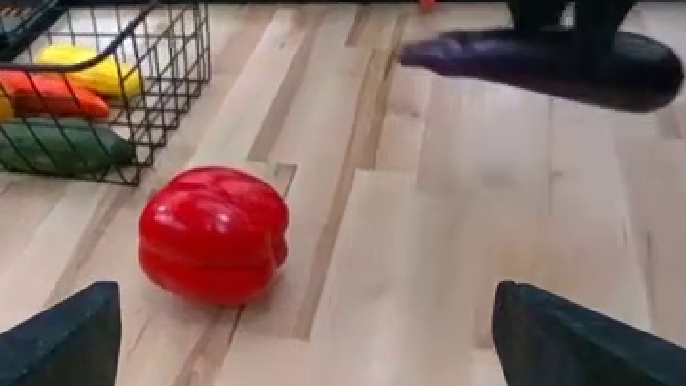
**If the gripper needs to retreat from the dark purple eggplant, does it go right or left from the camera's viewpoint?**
Left.

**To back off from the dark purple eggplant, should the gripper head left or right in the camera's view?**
Left.

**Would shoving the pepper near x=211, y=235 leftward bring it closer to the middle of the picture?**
No.

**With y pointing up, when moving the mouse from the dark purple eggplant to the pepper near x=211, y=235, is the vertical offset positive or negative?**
Negative.

